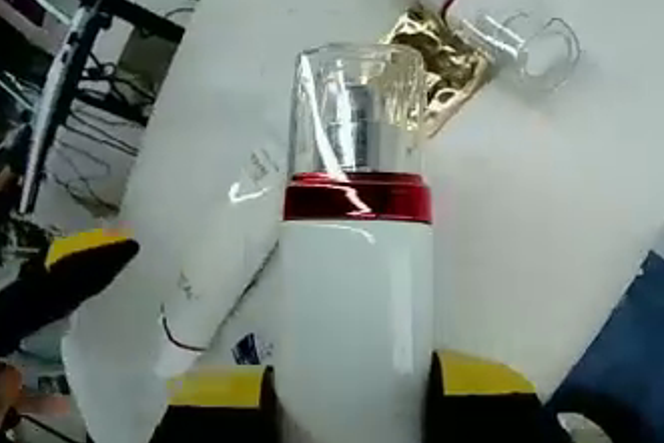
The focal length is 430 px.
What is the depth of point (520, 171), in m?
0.134
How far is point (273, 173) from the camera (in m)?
0.225
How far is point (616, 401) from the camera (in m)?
0.086
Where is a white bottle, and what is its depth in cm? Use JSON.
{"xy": [352, 351], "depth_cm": 8.5}
